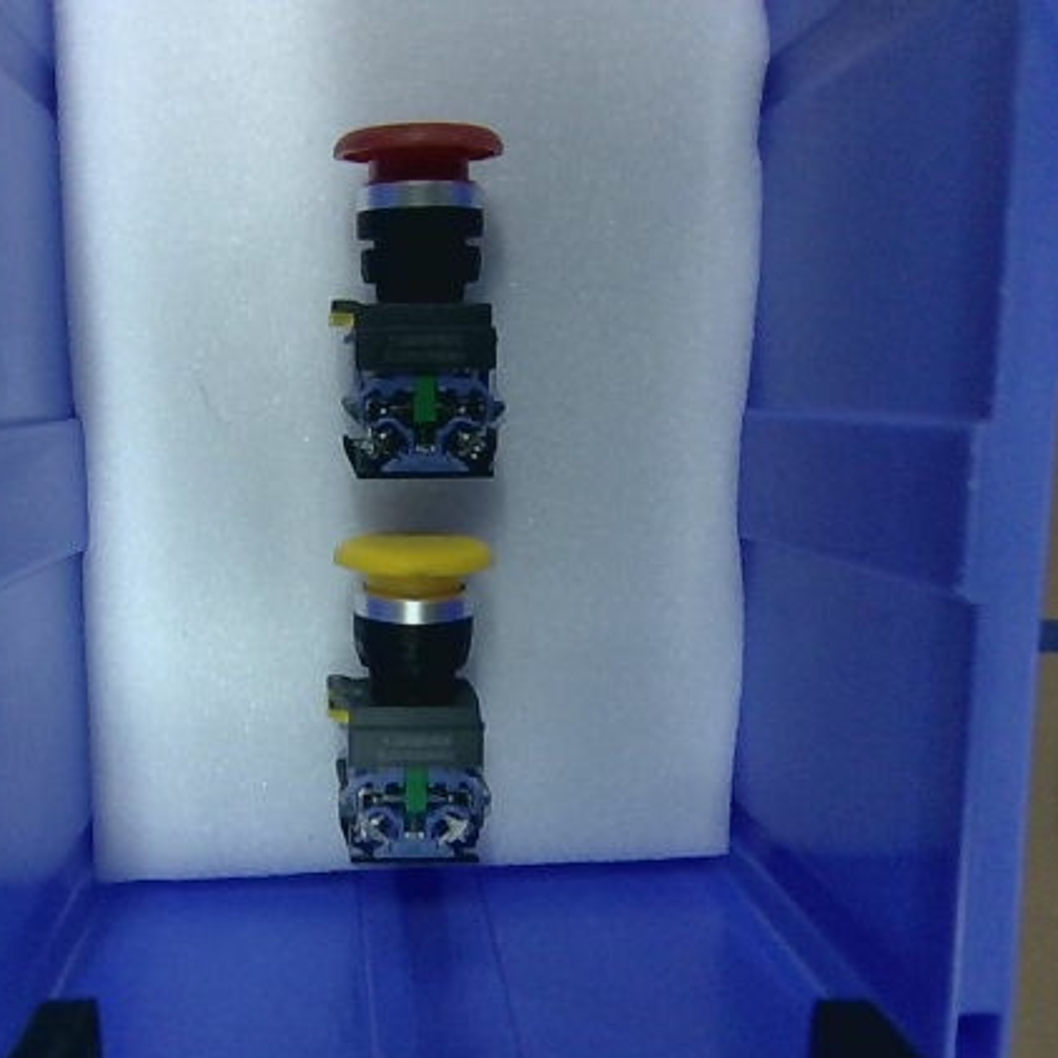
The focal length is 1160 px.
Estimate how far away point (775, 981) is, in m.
0.262
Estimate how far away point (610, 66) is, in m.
0.282
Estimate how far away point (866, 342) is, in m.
0.235
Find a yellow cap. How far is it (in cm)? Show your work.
Pixel: (404, 565)
Opposite edges: (347, 566), (485, 566)
Size in the image = 485 - 347 = 138 px
Real size ≈ 3.2 cm
Depth = focal length * real size / size in the image = 1160 * 3.2 / 138 = 26.9 cm
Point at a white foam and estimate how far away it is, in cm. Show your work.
Pixel: (204, 106)
Opposite edges: (89, 438), (735, 438)
Size in the image = 735 - 89 = 646 px
Real size ≈ 16.5 cm
Depth = focal length * real size / size in the image = 1160 * 16.5 / 646 = 29.6 cm
